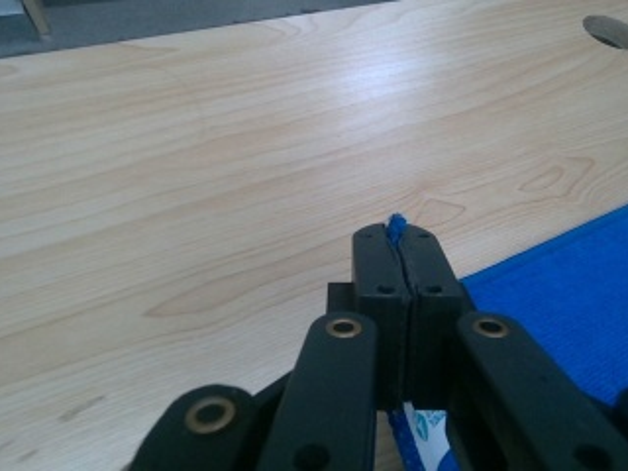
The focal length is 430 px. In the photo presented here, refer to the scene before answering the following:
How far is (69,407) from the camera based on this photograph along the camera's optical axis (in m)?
0.152

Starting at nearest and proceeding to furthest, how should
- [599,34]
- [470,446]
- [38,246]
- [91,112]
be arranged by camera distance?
[470,446] < [38,246] < [91,112] < [599,34]

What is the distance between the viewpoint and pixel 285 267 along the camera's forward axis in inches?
7.42

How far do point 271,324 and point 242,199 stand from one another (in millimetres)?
66

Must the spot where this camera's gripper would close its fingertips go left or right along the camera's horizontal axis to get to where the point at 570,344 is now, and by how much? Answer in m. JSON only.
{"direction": "right", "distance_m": 0.091}

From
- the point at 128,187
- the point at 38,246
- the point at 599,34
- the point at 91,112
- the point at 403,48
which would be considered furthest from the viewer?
the point at 599,34

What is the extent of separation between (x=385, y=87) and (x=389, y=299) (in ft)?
0.705

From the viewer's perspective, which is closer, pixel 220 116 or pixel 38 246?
pixel 38 246

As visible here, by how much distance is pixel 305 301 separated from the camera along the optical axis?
180 mm

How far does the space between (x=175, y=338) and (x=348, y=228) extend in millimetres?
89

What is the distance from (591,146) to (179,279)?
25.0 cm

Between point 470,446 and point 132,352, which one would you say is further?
point 132,352

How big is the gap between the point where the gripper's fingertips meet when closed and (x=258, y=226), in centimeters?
9.9

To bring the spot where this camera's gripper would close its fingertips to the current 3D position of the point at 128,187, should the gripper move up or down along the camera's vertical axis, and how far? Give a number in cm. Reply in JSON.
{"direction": "up", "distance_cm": 2.9}

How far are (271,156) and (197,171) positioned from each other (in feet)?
0.126

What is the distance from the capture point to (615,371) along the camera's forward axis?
0.168m

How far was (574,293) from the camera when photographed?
0.617 feet

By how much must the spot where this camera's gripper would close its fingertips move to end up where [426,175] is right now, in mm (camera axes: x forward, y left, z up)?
(115, -42, 39)

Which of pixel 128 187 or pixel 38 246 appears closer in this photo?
pixel 38 246

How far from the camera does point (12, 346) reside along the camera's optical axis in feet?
0.533

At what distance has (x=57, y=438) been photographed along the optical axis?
14.7 cm

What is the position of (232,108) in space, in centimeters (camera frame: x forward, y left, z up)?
(24.1, 4.5, 7.1)

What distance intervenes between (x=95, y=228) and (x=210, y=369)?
84mm

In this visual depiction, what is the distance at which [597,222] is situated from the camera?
21.3 cm

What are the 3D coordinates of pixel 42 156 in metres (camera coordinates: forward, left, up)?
(0.212, 0.130, 0.038)

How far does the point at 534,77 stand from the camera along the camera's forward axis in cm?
28.6

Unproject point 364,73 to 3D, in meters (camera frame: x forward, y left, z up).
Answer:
(0.270, -0.032, 0.104)
